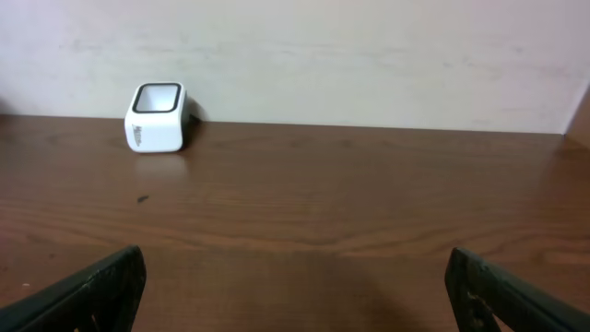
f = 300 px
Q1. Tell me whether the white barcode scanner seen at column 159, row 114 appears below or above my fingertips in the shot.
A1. above

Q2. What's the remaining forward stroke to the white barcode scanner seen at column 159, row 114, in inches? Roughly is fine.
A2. 15

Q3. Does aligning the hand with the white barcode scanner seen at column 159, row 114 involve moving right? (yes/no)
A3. no

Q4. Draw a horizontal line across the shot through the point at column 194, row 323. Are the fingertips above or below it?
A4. above

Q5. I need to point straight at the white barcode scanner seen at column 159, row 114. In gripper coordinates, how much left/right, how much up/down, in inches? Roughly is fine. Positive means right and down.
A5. (-8, 2)

